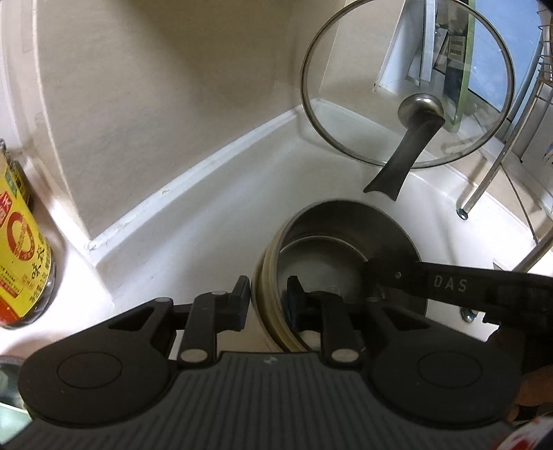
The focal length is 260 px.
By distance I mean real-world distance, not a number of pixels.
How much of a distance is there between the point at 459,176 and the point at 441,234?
16.2cm

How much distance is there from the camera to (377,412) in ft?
0.124

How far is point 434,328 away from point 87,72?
0.634 feet

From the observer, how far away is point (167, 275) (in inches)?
8.87

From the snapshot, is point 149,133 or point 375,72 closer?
point 149,133

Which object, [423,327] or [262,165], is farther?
[262,165]

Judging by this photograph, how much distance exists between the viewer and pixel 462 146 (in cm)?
36.8

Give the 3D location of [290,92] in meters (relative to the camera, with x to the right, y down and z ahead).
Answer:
(0.033, -0.187, 0.353)

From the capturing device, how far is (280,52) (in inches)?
10.43

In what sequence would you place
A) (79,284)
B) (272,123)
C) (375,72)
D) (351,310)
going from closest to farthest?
(351,310)
(79,284)
(272,123)
(375,72)

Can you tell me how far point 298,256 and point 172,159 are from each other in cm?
13.4

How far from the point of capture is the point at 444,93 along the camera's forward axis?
383 millimetres

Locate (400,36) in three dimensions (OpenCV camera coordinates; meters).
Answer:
(0.276, -0.378, 0.386)

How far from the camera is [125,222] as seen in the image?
186mm

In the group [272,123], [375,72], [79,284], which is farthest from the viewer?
[375,72]

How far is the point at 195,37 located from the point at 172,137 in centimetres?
8.4

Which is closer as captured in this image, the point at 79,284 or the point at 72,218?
the point at 72,218

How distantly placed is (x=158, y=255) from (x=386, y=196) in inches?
13.57

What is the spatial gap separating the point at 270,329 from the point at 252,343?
0.093 m

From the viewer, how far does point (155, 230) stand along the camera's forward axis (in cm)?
21.4

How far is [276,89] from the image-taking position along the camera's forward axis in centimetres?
31.0

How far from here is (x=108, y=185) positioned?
15.7 centimetres

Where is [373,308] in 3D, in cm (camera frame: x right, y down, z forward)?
(3.8, 3.3, 8.3)
